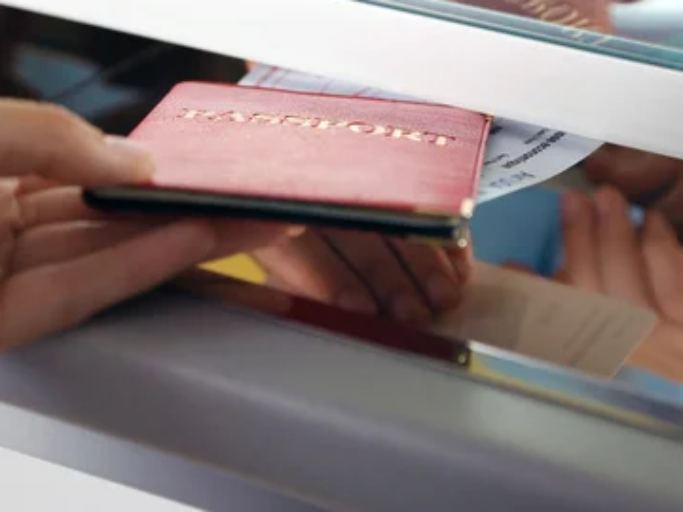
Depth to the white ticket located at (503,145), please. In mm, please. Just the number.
528
